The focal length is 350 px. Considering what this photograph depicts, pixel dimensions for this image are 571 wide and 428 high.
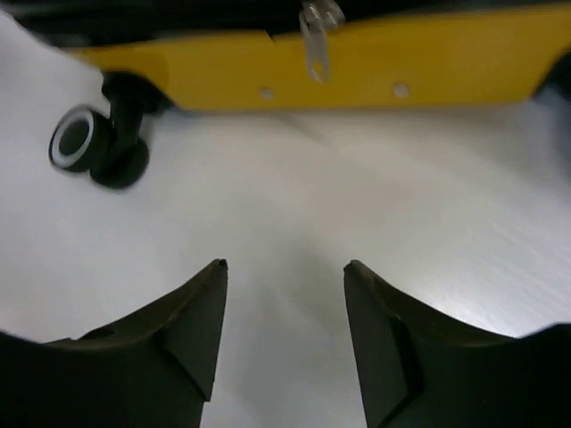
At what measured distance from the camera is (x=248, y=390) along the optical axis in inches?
8.70

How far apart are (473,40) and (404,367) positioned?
0.515 feet

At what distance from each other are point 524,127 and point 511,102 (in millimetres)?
19

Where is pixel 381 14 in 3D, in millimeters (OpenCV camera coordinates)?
(39, -88, 151)

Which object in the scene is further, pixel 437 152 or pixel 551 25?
pixel 437 152

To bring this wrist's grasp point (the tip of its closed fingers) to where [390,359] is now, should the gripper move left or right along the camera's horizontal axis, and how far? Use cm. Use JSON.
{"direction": "right", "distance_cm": 2.7}

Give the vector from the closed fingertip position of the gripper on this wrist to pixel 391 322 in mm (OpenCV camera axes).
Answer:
(27, 3, -65)

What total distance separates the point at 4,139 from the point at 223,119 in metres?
0.25

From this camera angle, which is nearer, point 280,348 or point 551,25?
point 551,25

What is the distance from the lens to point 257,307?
234 mm

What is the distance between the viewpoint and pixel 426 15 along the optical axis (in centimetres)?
14.9

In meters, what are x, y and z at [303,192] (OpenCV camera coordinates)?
(0.008, -0.019, 0.249)

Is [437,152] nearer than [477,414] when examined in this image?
No

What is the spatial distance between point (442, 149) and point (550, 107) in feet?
0.23

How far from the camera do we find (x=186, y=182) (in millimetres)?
279

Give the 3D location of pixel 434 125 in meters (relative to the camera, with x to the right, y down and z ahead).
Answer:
(0.097, -0.063, 0.236)

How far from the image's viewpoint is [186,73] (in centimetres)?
22.2

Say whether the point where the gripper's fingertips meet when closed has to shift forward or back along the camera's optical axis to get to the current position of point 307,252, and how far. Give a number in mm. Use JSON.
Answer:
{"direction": "forward", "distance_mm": 87}

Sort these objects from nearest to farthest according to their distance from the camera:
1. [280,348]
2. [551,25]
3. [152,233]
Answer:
[551,25]
[280,348]
[152,233]

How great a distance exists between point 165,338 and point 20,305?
0.979ft

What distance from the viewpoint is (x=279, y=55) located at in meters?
0.19

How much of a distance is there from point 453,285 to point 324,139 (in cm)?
13.1

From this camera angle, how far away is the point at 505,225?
0.21 meters

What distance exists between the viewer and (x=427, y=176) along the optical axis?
0.23 meters

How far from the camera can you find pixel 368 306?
0.353 ft

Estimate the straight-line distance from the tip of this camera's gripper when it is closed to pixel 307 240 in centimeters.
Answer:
9.0

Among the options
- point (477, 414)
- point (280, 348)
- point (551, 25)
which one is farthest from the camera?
point (280, 348)
